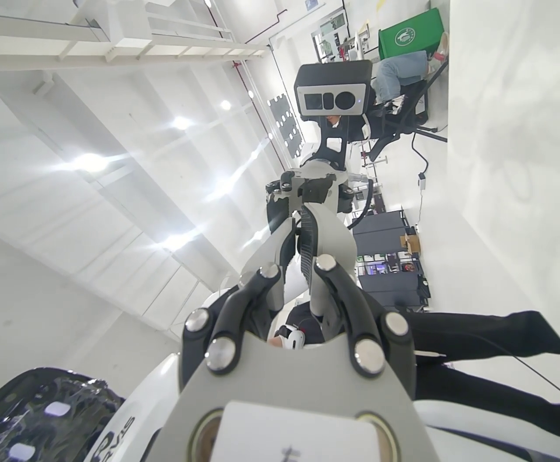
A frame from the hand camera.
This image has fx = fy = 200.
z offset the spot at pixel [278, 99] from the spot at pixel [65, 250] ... 3.5 m.
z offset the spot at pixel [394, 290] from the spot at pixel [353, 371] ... 4.4 m.
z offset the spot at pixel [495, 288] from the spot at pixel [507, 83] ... 1.4 m.
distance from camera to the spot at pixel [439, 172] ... 2.4 m.
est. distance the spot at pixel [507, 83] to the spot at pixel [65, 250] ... 4.7 m.
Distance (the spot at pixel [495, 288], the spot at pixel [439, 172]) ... 1.4 m.
